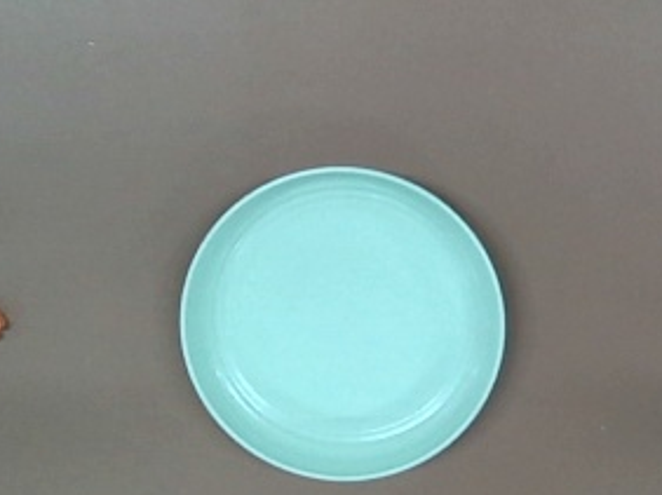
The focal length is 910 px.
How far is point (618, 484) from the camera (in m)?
0.597
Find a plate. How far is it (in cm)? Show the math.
Position in the image: (343, 299)
Endpoints: (181, 323), (503, 323)
Span in the image = 503 - 181 = 322 px
True span ~ 19.7 cm
Depth = focal length * true span / span in the image = 910 * 19.7 / 322 = 55.7 cm
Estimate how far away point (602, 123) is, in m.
0.559
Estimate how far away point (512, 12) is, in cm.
54.8
